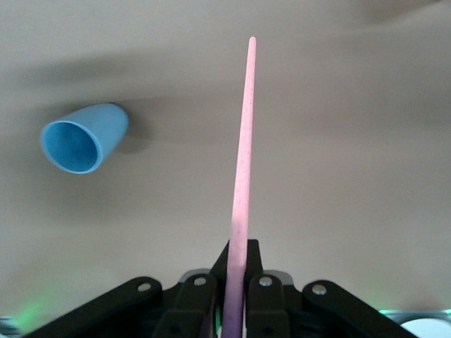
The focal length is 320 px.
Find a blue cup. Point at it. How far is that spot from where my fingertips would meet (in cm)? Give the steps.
Where the fingertips would meet: at (244, 258), depth ≈ 16.4 cm
Blue cup: at (77, 141), depth ≈ 46.5 cm
Ahead = object depth − fingertip depth = 46.5 − 16.4 = 30.1 cm
Right of the fingertips ≈ -26.5 cm
Down from the fingertips ≈ -6.1 cm
Distance = √(ahead² + right² + down²) = √(30.1² + (-26.5)² + (-6.1)²) = 40.6 cm
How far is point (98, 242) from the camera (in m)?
0.621
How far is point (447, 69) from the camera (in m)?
0.431
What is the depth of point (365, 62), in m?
0.435
